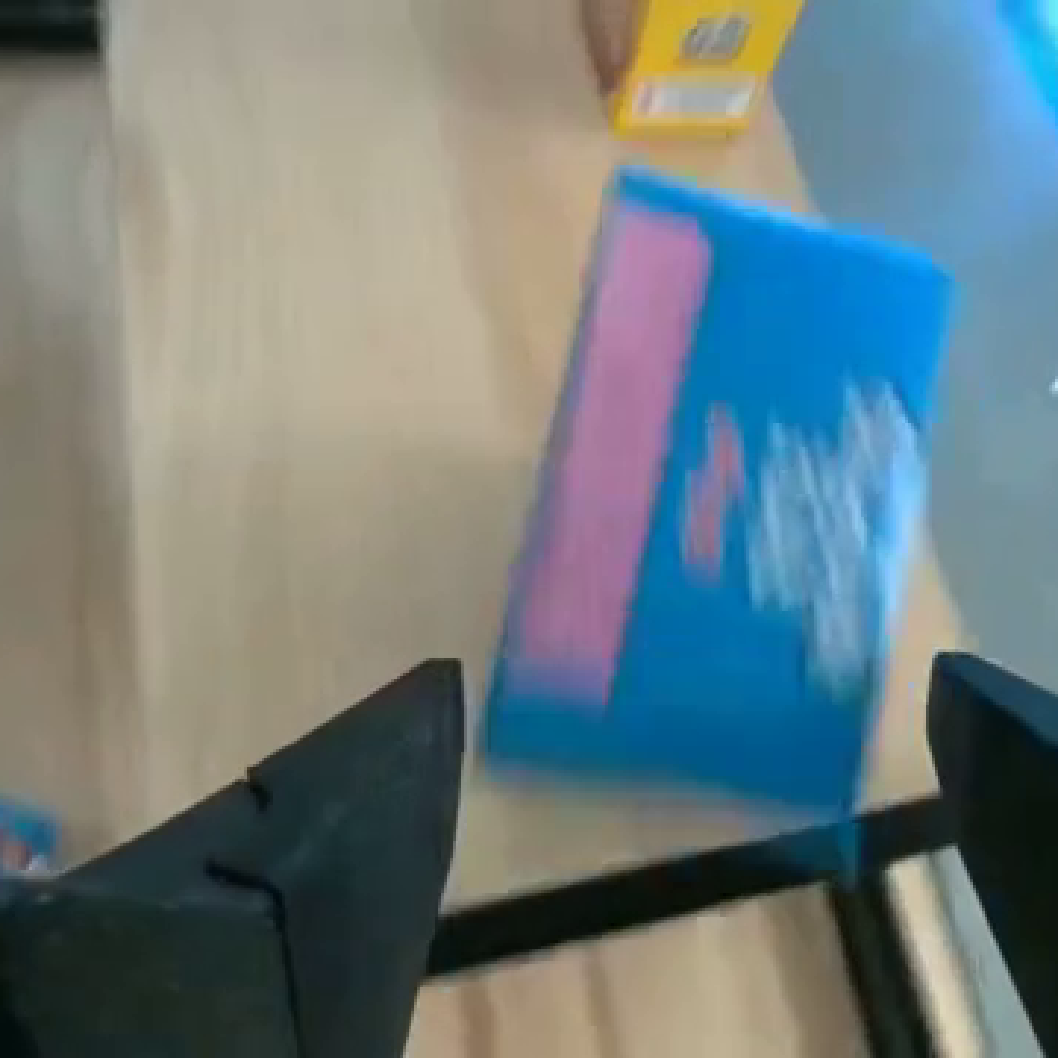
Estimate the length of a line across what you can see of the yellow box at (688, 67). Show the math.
Actual span: about 5.4 cm
Edge pixels: (595, 67), (771, 67)
Span in the image = 771 - 595 = 176 px
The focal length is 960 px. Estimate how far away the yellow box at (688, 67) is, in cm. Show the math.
Distance from the camera = focal length * actual span / span in the image = 960 * 5.4 / 176 = 29.5 cm
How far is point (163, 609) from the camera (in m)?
0.208
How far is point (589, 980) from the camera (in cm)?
33.5
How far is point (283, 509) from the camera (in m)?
0.223
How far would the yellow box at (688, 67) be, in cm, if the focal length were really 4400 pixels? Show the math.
Distance from the camera = focal length * actual span / span in the image = 4400 * 5.4 / 176 = 135.0 cm
